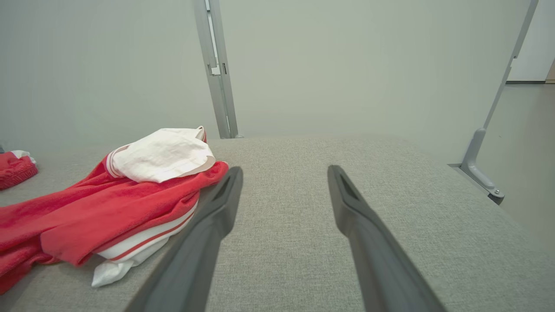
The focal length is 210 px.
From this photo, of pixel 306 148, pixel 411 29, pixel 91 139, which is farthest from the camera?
pixel 91 139

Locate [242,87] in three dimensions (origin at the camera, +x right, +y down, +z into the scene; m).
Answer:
(-0.122, -0.240, 0.756)

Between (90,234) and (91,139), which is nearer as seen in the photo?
(90,234)

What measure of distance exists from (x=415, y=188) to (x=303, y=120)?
54.1cm

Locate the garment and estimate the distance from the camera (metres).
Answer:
(108,208), 0.221 metres

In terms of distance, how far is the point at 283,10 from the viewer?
63.6 cm

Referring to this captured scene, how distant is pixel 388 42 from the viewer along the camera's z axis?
2.208 feet

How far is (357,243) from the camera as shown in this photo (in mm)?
72

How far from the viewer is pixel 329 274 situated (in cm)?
20.9

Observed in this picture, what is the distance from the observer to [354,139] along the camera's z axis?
0.477 metres

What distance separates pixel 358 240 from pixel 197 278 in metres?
0.052

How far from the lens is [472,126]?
813 millimetres

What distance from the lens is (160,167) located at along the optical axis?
0.270 meters

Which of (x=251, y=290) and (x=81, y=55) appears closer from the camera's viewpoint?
(x=251, y=290)

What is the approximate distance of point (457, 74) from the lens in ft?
2.349

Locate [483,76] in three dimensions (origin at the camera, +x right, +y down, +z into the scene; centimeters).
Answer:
(73.1, -28.0, 71.4)

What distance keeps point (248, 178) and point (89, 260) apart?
0.700 ft

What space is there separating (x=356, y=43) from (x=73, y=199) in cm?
78.7
